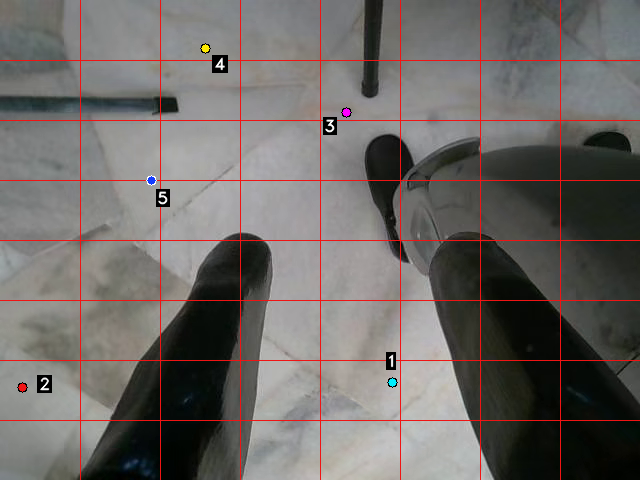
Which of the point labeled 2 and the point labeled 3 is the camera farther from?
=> Looking at the point labeled 2 and the point labeled 3, the one further back is the point labeled 2.
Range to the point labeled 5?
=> The point labeled 5 appears at a camera distance of 60.2 centimetres.
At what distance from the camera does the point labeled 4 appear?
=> The camera depth at the point labeled 4 is 56.0 centimetres.
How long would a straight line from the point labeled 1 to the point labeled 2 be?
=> The real-world distance between the point labeled 1 and the point labeled 2 is approximately 65.3 centimetres.
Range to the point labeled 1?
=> From the lens, the point labeled 1 is about 66.3 centimetres away.
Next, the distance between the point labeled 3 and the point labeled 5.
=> From the point labeled 3 to the point labeled 5 it is 30.8 centimetres.
